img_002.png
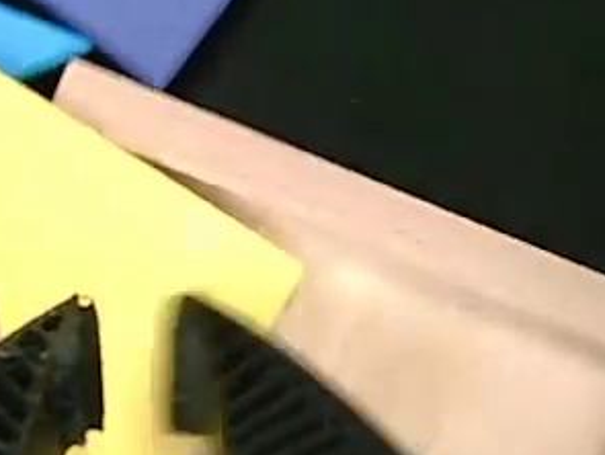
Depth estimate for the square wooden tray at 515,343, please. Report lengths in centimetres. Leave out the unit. 17.2
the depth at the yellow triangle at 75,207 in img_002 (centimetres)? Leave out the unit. 15.2
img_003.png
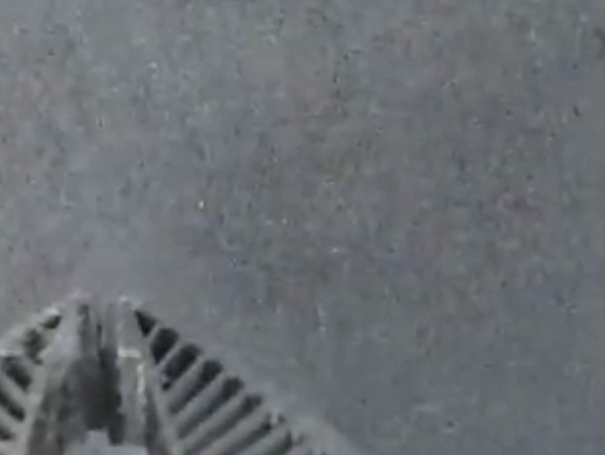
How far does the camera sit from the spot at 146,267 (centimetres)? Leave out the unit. 16.4
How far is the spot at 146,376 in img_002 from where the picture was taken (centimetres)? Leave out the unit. 15.5
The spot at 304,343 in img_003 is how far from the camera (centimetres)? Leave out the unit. 16.6
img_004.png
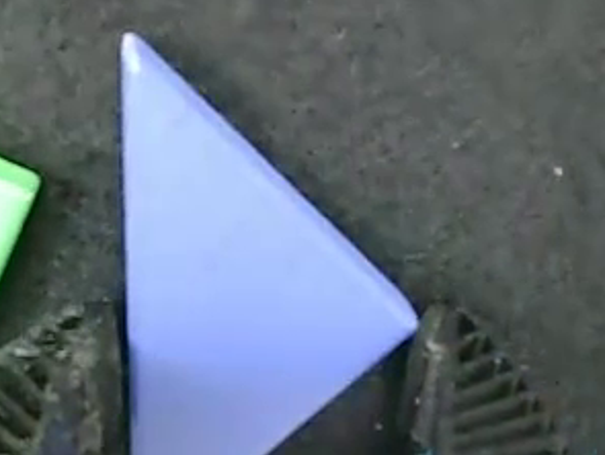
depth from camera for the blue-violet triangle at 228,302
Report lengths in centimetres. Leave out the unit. 11.1
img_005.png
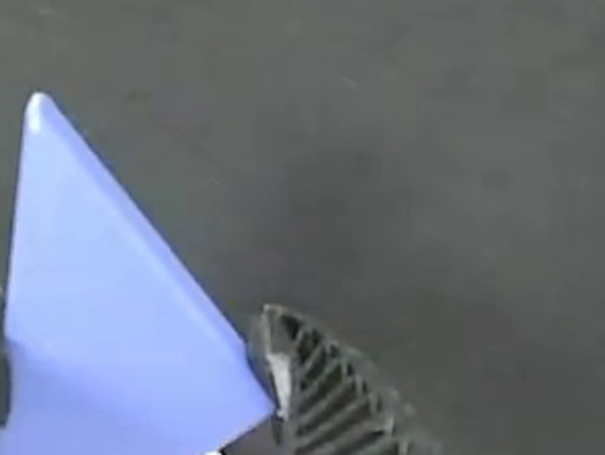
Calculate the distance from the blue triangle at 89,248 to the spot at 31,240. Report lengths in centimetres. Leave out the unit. 0.7
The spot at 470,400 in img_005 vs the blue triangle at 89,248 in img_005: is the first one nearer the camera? no
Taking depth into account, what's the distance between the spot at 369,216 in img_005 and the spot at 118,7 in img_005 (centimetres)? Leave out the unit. 6.3
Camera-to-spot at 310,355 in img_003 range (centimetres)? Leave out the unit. 16.6
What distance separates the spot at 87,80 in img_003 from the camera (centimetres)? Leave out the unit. 16.5
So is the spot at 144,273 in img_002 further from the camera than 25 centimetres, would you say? no
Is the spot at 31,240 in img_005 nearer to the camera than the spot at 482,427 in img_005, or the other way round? spot at 31,240 in img_005
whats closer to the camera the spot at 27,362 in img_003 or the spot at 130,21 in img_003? spot at 27,362 in img_003
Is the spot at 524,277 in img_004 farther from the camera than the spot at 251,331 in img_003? no
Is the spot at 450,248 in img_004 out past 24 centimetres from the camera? no
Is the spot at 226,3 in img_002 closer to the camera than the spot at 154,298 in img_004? no
